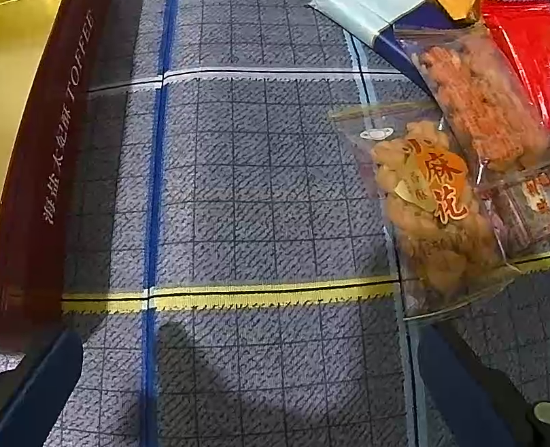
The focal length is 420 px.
| sensor-to-open red toffee tin at (x=54, y=180) distance | 155 mm |
| the point at (x=67, y=53) depth value | 165 mm |
| camera depth of the point at (x=69, y=80) | 169 mm |
